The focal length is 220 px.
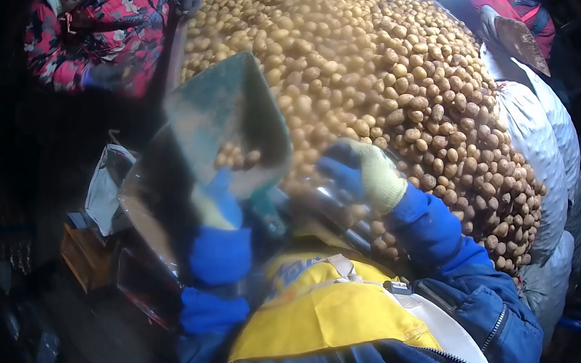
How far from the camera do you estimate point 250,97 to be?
35.6cm

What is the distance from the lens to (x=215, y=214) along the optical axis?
32.9cm

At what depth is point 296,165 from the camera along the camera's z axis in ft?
1.431

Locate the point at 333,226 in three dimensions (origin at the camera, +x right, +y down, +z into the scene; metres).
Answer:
(0.089, 0.094, 0.435)

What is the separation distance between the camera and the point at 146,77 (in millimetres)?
542

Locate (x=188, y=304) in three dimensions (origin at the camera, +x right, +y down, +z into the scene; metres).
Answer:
(-0.167, 0.195, 0.275)

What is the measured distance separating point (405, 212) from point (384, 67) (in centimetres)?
35.1

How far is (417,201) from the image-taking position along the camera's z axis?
260 mm

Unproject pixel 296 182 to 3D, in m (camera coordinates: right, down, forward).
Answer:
(0.013, 0.002, 0.435)

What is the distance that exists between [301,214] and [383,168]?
20.9 centimetres

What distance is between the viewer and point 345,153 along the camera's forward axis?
30.4 cm

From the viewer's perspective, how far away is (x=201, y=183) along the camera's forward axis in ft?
1.171

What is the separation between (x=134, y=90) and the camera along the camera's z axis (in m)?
0.531

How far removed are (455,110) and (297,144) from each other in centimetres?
35.7

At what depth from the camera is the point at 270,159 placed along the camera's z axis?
39.3 cm
